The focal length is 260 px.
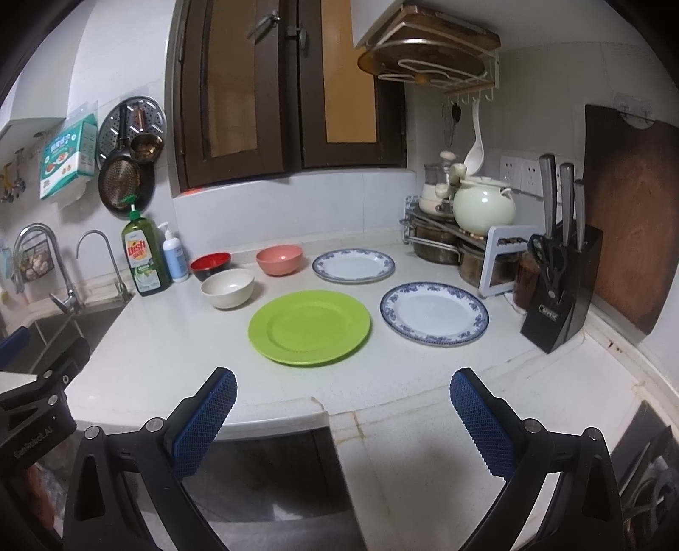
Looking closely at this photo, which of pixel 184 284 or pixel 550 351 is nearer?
pixel 550 351

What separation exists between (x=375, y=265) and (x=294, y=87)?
0.61m

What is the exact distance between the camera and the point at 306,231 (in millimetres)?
784

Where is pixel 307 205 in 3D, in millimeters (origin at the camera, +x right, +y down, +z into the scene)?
(-106, -261, 747)

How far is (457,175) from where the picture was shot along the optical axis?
1.619ft

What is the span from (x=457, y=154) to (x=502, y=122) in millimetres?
178

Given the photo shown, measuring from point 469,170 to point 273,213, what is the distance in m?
0.56

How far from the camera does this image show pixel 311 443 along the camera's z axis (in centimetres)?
33.5

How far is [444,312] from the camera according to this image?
496 mm

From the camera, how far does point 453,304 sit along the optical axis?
1.705ft

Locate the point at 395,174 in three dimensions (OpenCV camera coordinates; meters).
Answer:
(0.166, -0.374, 0.757)

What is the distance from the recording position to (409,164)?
31.42 inches

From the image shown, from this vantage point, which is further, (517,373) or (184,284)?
(184,284)

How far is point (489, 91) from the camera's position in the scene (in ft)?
1.39

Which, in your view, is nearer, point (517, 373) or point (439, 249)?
point (517, 373)

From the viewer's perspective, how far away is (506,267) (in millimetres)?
527

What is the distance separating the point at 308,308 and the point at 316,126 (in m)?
0.57

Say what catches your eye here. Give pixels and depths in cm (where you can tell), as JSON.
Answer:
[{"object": "knife block", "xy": [559, 296], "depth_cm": 32.6}, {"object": "wooden cutting board", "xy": [631, 220]}, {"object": "green plate", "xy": [310, 326], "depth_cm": 47.4}, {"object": "teapot", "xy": [483, 207], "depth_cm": 47.6}, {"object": "pot rack", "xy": [446, 245], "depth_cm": 65.3}]
